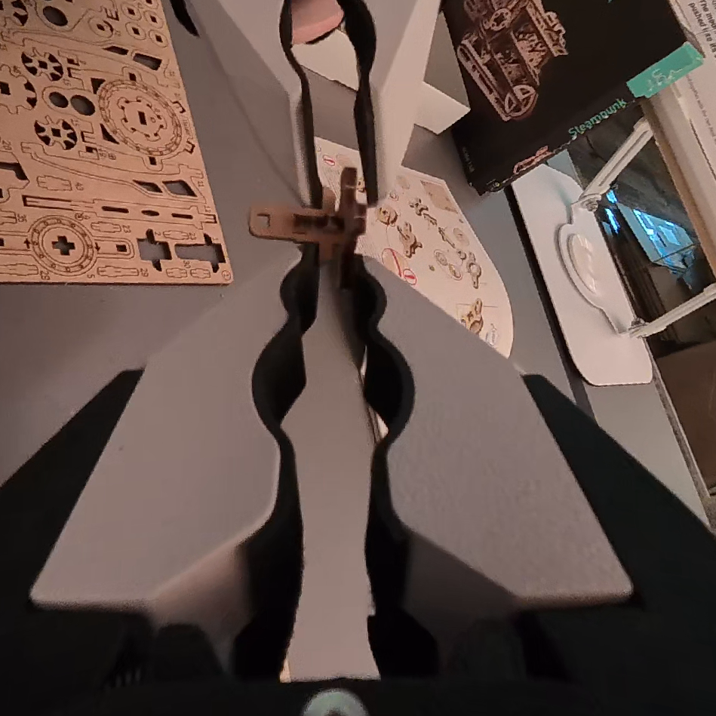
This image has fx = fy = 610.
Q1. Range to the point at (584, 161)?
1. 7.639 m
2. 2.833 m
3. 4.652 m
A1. 2

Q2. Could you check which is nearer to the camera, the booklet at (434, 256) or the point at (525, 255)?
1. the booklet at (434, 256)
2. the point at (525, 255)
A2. 1

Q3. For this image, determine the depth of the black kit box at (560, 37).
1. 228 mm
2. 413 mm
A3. 2

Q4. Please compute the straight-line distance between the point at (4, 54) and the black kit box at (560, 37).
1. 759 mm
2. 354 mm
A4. 2

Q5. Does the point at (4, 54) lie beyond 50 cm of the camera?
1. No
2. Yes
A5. 1

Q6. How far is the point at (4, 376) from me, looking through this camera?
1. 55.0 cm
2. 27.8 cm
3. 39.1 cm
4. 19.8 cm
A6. 4

